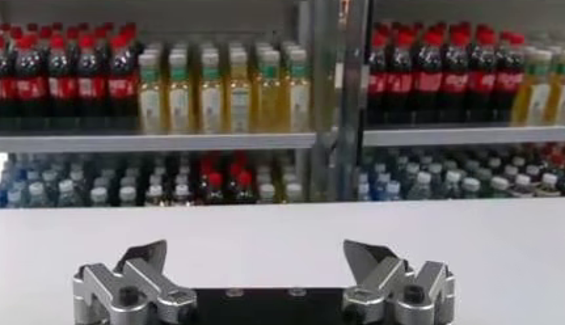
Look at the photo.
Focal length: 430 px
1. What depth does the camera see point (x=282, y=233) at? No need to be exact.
20 in.
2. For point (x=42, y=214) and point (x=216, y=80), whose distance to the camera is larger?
Point (x=216, y=80).
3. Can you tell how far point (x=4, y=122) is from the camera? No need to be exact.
39 in.
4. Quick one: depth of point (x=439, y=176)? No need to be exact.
49 in.
